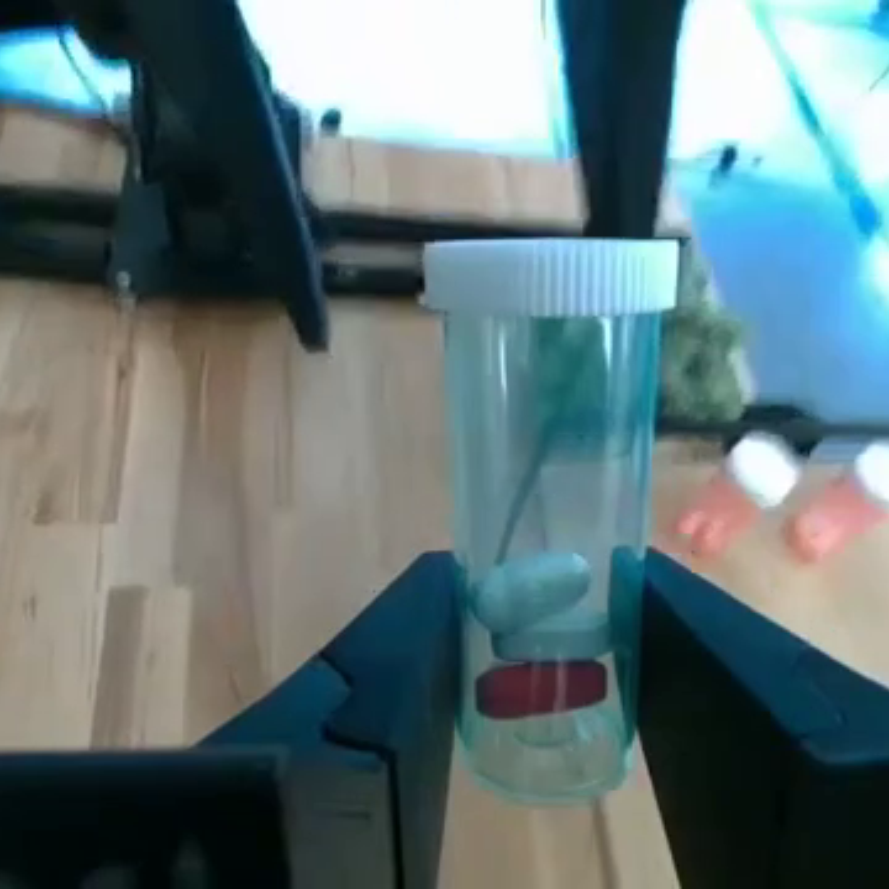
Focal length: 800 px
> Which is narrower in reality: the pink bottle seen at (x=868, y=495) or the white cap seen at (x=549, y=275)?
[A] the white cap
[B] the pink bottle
A
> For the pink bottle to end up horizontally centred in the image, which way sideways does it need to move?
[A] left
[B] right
A
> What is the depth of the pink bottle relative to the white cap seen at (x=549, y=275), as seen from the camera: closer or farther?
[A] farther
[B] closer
A
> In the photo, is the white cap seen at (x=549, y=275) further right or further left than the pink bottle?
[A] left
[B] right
A
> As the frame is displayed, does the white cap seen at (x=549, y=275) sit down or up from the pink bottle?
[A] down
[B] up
B
